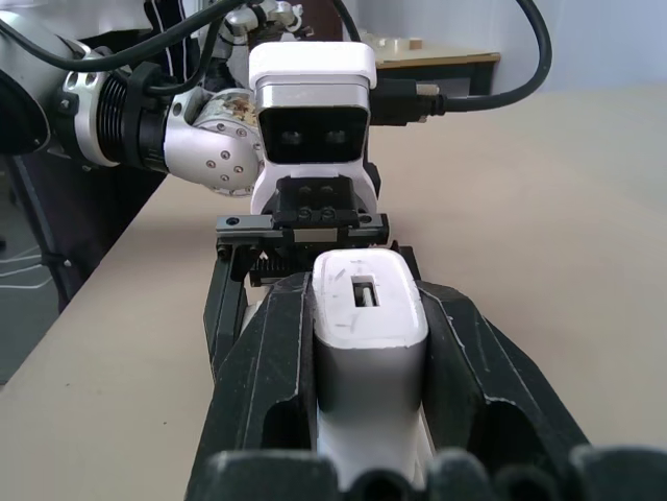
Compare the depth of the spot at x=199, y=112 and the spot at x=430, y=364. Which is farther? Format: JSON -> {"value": "spot at x=199, y=112"}
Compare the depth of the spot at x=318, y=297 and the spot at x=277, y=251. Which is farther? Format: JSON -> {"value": "spot at x=277, y=251"}
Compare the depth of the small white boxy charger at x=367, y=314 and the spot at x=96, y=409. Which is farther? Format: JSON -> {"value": "spot at x=96, y=409"}
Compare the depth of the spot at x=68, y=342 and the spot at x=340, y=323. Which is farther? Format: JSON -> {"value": "spot at x=68, y=342"}
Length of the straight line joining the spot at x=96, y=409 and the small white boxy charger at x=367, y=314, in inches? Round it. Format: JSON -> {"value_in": 6}
